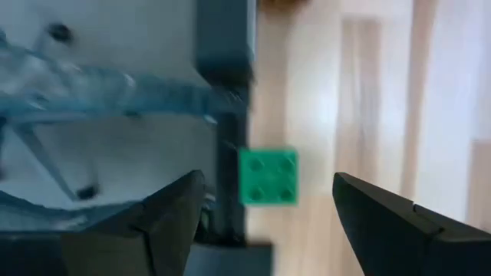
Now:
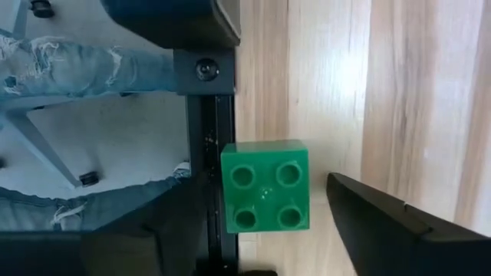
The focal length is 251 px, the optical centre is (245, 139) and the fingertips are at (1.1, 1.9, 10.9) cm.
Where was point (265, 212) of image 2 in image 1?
[268, 191]
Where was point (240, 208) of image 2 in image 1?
[252, 186]
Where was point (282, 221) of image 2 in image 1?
[280, 197]
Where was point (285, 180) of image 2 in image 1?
[283, 170]
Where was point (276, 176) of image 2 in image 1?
[277, 167]
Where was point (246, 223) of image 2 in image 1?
[256, 197]
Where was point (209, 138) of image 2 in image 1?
[230, 142]
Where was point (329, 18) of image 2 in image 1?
[314, 66]
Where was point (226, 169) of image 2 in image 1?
[244, 160]
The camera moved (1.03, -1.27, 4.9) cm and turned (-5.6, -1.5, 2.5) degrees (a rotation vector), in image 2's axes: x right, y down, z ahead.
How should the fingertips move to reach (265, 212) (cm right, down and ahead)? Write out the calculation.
Match in image 1: (268, 191)
Lens distortion: small
Without the rotation = (268, 191) rotated by (5.6, 1.5, -2.5) degrees = (276, 165)
Disparity in y = 165 - 212 = -47 px
Pixels from centre = 165 - 139 = 26 px
Depth = (focal length · move down - pixels from centre · move ahead) / disparity = (251 · (-1.27) - 26 · 4.9) / (-47) = (-318.77 - 127.4) / (-47) = -446.17 / (-47) = 9.5 cm
Right of the camera = (x - centre x) · depth / focal length = (265 - 245) · 9.5 / 251 = 0.8 cm
Down from the camera = (y - centre y) · depth / focal length = (212 - 139) · 9.5 / 251 = 2.8 cm
From the fingertips = (right, down, depth) - fingertips = (0.8, 2.8, 9.5) - (1.1, 1.9, 10.9) = (-0.3, 0.9, -1.4) cm
If I closed now, would that point be between the fingertips? yes
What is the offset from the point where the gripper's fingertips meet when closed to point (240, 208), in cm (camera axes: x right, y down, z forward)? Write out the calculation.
Match in image 1: (252, 186)
Lens distortion: small
Without the rotation = (252, 186) rotated by (5.6, 1.5, -2.5) degrees = (260, 161)
Disparity in y = 161 - 208 = -47 px
Pixels from centre = 161 - 139 = 22 px
Depth = (focal length · move down - pixels from centre · move ahead) / disparity = (251 · (-1.27) - 22 · 4.9) / (-47) = (-318.77 - 107.8) / (-47) = -426.57 / (-47) = 9.1 cm
Right of the camera = (x - centre x) · depth / focal length = (240 - 245) · 9.1 / 251 = -0.2 cm
Down from the camera = (y - centre y) · depth / focal length = (208 - 139) · 9.1 / 251 = 2.5 cm
From the fingertips = (right, down, depth) - fingertips = (-0.2, 2.5, 9.1) - (1.1, 1.9, 10.9) = (-1.3, 0.6, -1.8) cm
If I closed now, would that point be between the fingertips? yes
